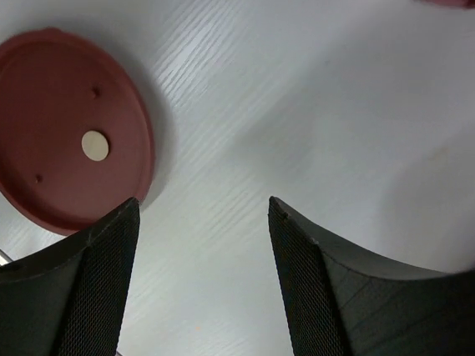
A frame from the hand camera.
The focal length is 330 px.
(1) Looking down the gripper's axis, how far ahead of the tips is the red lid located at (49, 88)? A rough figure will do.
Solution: Close to 10 cm.
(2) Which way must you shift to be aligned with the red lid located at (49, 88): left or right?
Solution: It's left for the red lid located at (49, 88).
